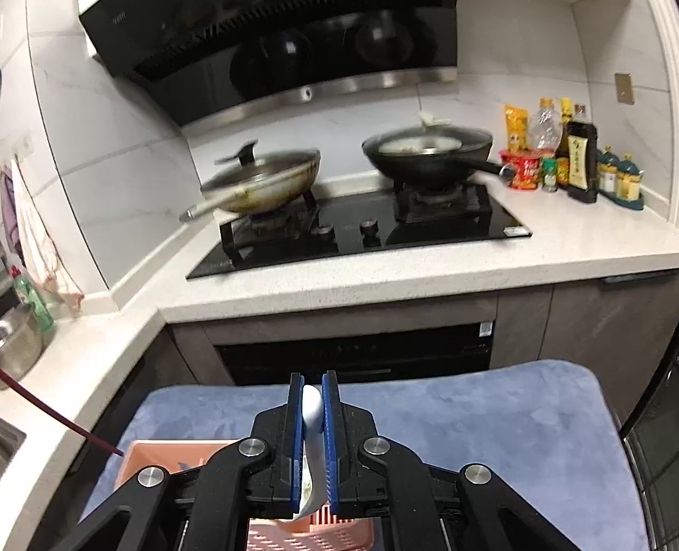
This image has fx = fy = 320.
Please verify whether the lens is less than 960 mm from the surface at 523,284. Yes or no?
Yes.
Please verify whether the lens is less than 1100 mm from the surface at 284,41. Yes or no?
Yes.
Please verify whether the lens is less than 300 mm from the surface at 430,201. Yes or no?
No.
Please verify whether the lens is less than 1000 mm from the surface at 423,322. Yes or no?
Yes.
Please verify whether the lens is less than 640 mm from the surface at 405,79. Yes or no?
No.
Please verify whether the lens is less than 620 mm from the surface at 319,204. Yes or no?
No.
